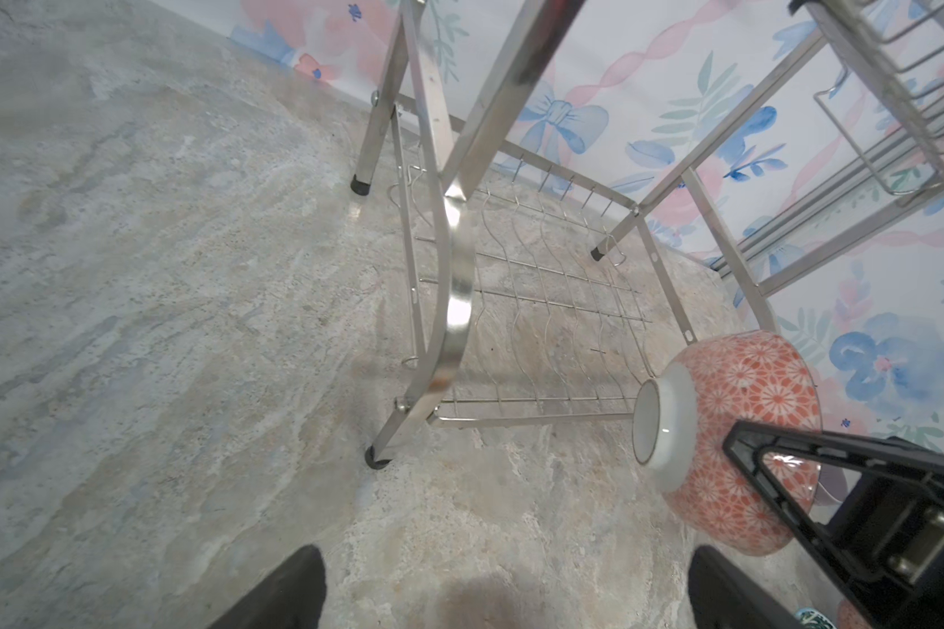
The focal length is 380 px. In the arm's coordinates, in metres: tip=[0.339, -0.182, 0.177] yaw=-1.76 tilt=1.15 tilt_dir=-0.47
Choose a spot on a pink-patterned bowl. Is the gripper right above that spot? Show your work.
Pink-patterned bowl: at (736, 377)
Where the gripper would land: (351, 606)
Error right in the image ~ 0.125 m
Error up in the image ~ 0.082 m
Image right, in the arm's axes = (cos(yaw), sin(yaw)) = (cos(-1.76), sin(-1.76)) = (-0.188, -0.982)
Image up, in the arm's axes = (-sin(yaw), cos(yaw)) = (0.982, -0.188)
Move = error right * image right + error up * image up = 0.125 * (-0.188, -0.982) + 0.082 * (0.982, -0.188) = (0.057, -0.138) m
Target = tip + move = (0.339, -0.182) + (0.057, -0.138) = (0.396, -0.320) m
Distance to move = sqrt(0.057**2 + (-0.138)**2) = 0.149 m
Lined up (within 0.02 m)? 0.149 >= 0.02, so no
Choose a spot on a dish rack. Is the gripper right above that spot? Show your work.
Dish rack: at (555, 320)
Where the gripper would land: (351, 606)
Error right in the image ~ 0.160 m
Error up in the image ~ 0.246 m
Image right, in the arm's axes = (cos(yaw), sin(yaw)) = (cos(-1.76), sin(-1.76)) = (-0.188, -0.982)
Image up, in the arm's axes = (-sin(yaw), cos(yaw)) = (0.982, -0.188)
Move = error right * image right + error up * image up = 0.160 * (-0.188, -0.982) + 0.246 * (0.982, -0.188) = (0.211, -0.203) m
Target = tip + move = (0.339, -0.182) + (0.211, -0.203) = (0.550, -0.385) m
Distance to move = sqrt(0.211**2 + (-0.203)**2) = 0.293 m
Lined up (within 0.02 m)? 0.293 >= 0.02, so no
